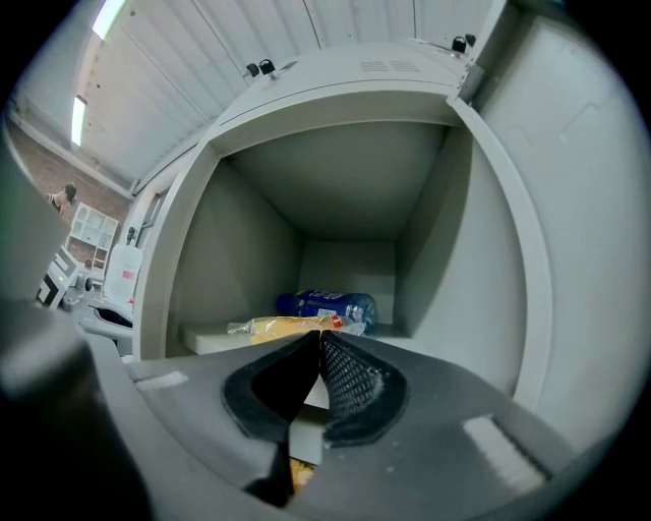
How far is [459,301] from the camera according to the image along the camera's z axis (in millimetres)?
111

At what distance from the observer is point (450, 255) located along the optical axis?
0.136m

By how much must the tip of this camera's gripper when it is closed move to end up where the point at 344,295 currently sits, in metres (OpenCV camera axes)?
(0.038, 0.006, 0.129)

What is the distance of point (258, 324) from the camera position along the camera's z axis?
134 mm

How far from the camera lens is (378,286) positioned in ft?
1.374

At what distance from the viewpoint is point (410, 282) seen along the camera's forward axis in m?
0.276

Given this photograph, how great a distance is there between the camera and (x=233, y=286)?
0.219 m

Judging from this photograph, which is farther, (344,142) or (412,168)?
(412,168)

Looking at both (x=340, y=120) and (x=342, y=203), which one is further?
(x=342, y=203)

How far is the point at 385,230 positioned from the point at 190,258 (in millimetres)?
383

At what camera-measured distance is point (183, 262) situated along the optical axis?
0.139 m

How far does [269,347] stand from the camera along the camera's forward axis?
7.5cm

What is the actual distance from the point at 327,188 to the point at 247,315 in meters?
0.257

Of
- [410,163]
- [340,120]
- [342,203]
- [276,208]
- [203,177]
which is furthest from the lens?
[276,208]

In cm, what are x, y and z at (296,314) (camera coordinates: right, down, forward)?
(-5.0, 10.0, 25.9)

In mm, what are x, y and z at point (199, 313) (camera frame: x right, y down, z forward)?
(-158, 71, 157)

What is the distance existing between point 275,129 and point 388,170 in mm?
147

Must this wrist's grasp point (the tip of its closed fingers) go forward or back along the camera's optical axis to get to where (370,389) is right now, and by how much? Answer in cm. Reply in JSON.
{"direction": "back", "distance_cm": 5.0}

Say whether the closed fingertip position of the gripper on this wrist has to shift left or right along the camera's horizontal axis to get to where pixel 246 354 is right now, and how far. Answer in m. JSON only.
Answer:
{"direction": "left", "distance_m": 0.031}

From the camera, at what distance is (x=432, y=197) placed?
17.4cm

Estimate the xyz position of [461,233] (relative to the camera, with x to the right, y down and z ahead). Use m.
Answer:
(0.126, -0.023, 0.114)

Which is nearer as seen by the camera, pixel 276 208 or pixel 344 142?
pixel 344 142

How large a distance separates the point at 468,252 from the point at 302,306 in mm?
236

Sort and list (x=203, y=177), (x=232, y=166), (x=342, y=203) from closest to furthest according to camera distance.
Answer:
1. (x=203, y=177)
2. (x=232, y=166)
3. (x=342, y=203)

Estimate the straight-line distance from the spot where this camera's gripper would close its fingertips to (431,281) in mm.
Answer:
167

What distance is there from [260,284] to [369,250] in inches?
12.41

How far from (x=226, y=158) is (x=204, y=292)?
18.8cm
